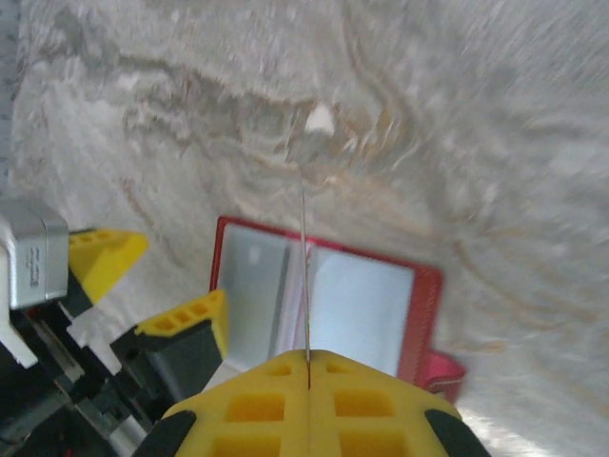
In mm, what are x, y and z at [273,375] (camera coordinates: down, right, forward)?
(31, -7, 78)

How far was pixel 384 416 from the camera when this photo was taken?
0.230 feet

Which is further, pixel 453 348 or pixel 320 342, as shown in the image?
pixel 320 342

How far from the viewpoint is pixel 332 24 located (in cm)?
21.7

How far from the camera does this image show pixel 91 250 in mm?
264

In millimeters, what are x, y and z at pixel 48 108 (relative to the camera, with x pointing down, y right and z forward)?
(-149, -317, 452)

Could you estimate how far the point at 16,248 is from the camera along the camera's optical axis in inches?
6.25

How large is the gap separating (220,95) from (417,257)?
0.185 m

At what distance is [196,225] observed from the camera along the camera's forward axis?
0.290 meters

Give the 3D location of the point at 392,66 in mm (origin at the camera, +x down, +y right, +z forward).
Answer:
(-86, 46, 196)

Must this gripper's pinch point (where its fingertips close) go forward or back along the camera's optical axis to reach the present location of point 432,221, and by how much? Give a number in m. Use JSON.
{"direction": "forward", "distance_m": 0.091}

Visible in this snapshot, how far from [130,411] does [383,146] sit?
0.645 ft

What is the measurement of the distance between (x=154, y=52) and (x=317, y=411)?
34.4 cm

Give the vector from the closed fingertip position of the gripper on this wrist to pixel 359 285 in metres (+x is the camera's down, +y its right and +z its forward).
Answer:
(-0.004, 0.029, 0.114)

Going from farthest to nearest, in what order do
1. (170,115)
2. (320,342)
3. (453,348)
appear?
(170,115) > (320,342) > (453,348)

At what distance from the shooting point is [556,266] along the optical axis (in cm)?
15.5

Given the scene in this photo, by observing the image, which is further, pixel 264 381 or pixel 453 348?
pixel 453 348

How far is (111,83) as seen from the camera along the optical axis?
36.3 centimetres

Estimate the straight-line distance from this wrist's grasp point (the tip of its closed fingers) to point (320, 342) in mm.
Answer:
132

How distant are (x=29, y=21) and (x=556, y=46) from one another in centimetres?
60.0

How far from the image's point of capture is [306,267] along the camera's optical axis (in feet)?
0.739

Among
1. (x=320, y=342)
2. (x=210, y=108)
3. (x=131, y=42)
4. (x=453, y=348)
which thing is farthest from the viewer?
(x=131, y=42)

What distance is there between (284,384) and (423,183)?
14.1cm

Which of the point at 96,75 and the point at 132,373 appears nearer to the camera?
the point at 132,373

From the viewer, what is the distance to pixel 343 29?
21.3 centimetres

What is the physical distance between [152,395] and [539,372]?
18.6 cm

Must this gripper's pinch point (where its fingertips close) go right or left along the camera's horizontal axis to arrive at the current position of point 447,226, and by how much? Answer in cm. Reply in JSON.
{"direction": "right", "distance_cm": 6.8}
